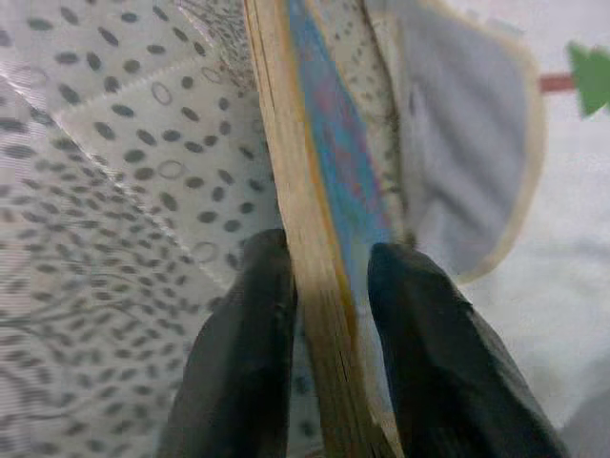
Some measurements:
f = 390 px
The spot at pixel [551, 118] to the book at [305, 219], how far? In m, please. 0.180m.
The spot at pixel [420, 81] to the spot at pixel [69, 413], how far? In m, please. 0.261m.
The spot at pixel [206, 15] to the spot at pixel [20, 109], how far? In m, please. 0.108m.
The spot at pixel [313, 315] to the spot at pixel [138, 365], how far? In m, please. 0.075m.
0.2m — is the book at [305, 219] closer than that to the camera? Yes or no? Yes.
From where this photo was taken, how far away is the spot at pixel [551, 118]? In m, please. 0.203m.
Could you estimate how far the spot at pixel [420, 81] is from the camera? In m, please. 0.264m.
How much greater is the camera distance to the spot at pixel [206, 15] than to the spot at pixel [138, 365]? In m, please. 0.077m.
